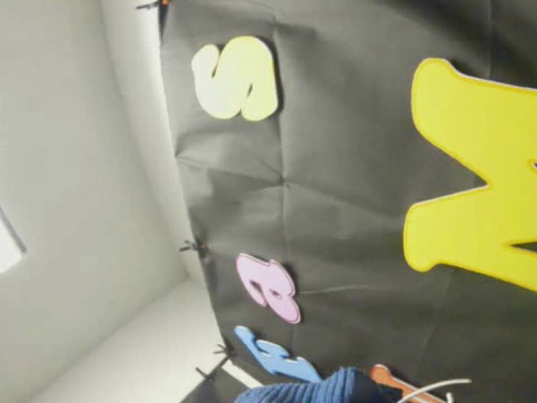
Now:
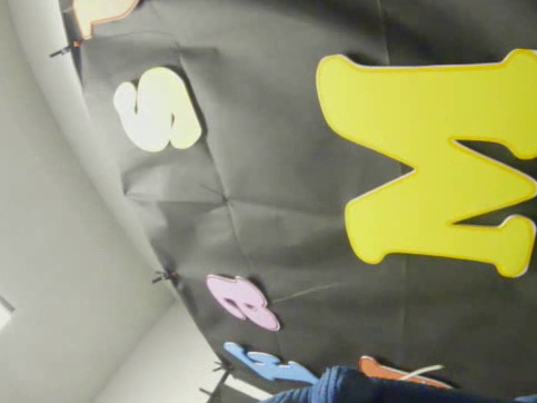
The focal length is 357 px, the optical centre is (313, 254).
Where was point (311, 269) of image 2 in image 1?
[352, 267]
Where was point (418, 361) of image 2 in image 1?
[433, 377]
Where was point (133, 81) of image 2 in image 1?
[219, 46]
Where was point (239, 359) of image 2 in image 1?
[246, 345]
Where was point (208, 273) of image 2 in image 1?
[241, 251]
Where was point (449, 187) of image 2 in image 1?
[516, 209]
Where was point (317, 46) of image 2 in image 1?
[420, 47]
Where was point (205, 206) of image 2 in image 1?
[258, 183]
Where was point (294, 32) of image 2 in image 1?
[399, 30]
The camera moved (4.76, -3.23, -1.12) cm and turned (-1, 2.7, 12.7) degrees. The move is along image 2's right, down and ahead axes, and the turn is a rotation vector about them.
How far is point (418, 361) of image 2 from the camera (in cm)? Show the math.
In image 1: (433, 377)
Lens distortion: too large to triangulate
Depth by eye ~ 65.9 cm
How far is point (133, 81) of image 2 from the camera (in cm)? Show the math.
In image 1: (219, 46)
Lens distortion: too large to triangulate
Depth by eye ~ 62.7 cm
